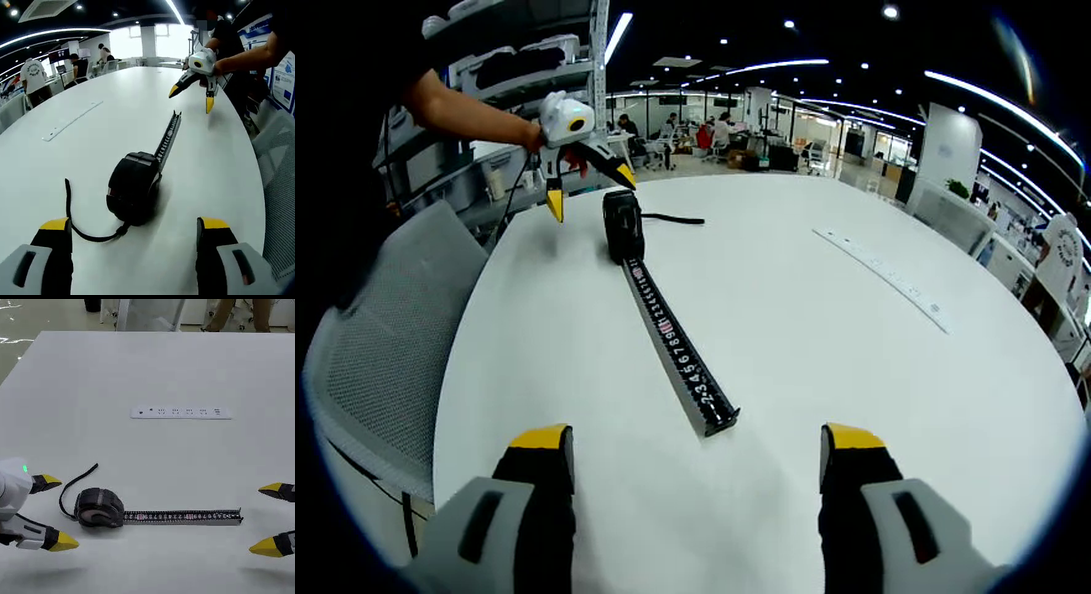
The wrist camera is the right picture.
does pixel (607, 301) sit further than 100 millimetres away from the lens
yes
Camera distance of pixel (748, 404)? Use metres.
0.182 metres
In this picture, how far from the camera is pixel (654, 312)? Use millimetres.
241 millimetres
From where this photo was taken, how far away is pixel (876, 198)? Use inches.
29.5 inches
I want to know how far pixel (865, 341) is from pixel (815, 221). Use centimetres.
32.8 centimetres
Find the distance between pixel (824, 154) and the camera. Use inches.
186.1 inches
